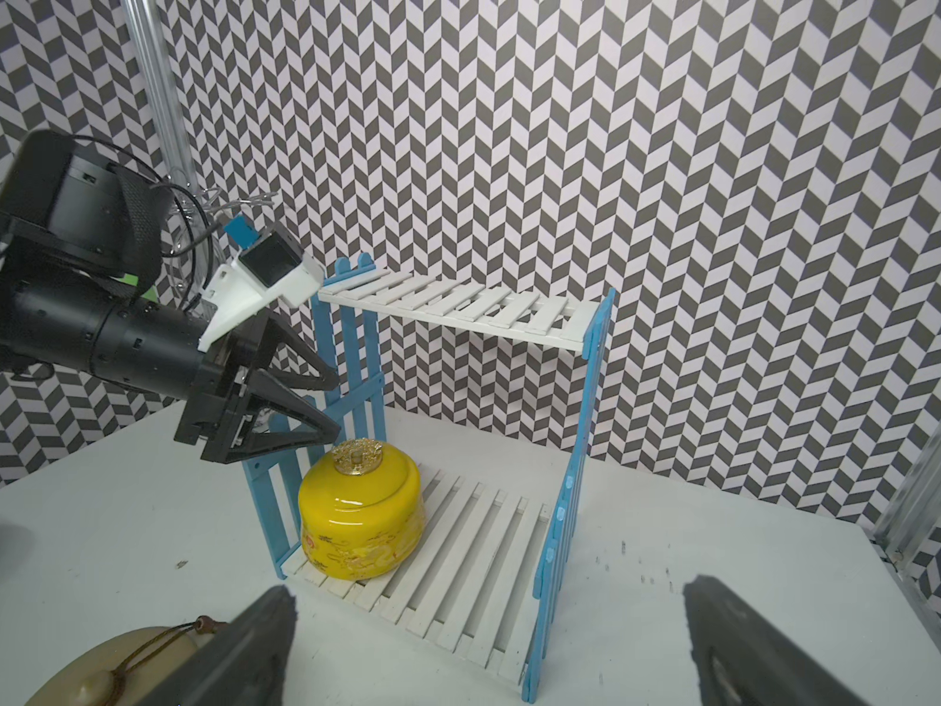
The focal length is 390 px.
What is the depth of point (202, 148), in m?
0.678
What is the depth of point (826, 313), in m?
0.470
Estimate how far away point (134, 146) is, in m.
0.646
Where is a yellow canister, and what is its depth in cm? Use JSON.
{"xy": [363, 525], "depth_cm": 38.2}
